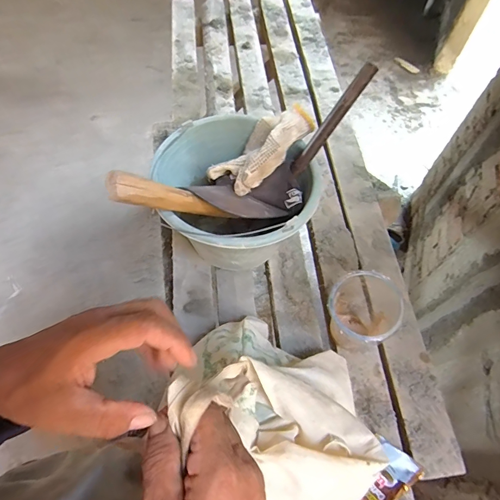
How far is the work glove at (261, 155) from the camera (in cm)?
56.1
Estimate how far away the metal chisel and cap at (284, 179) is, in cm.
51.3
